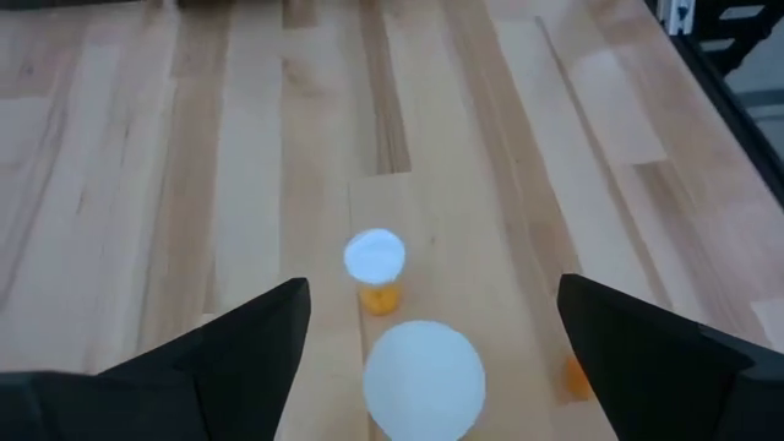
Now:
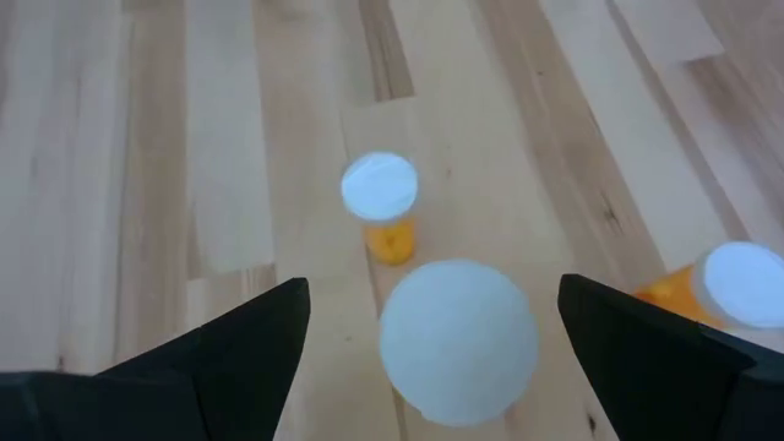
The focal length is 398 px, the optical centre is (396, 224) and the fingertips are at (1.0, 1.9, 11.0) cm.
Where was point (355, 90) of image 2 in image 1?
[361, 162]
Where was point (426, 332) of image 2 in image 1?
[399, 376]
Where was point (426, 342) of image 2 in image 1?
[399, 383]
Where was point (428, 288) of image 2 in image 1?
[403, 341]
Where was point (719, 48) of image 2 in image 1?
[663, 155]
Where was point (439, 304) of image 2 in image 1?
[411, 355]
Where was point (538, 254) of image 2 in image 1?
[502, 320]
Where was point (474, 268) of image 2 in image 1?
[442, 329]
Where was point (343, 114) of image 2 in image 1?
[349, 184]
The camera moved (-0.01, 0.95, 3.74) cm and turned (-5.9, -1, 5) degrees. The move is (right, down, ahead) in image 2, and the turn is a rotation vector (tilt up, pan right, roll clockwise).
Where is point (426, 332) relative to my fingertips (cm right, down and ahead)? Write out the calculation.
Match in image 1: (399, 376)
Lens distortion: small
With the camera's turn undone = (399, 376) rotated by (5.9, 1, -5) degrees = (417, 330)
Shift in x = 417 - 426 = -9 px, too small to triangulate
Depth by eye ≈ 11.2 cm
Right of the camera = (x - centre x) × depth / focal length = (426 - 396) × 11.2 / 398 = 0.8 cm
Down from the camera = (y - centre y) × depth / focal length = (332 - 224) × 11.2 / 398 = 3.0 cm
From the fingertips = (right, down, depth) - fingertips = (0.8, 3.0, 11.2) - (1.0, 1.9, 11.0) = (-0.2, 1.1, 0.2) cm
Between the fingers? maybe
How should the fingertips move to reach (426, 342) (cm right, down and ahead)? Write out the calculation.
Match in image 1: (399, 383)
Lens distortion: small
With the camera's turn undone = (399, 383) rotated by (5.9, 1, -5) degrees = (417, 336)
Shift in x = 417 - 426 = -9 px, too small to triangulate
Depth by eye ≈ 11.1 cm
Right of the camera = (x - centre x) × depth / focal length = (426 - 396) × 11.1 / 398 = 0.8 cm
Down from the camera = (y - centre y) × depth / focal length = (342 - 224) × 11.1 / 398 = 3.3 cm
From the fingertips = (right, down, depth) - fingertips = (0.8, 3.3, 11.1) - (1.0, 1.9, 11.0) = (-0.2, 1.4, 0.1) cm
Between the fingers? maybe
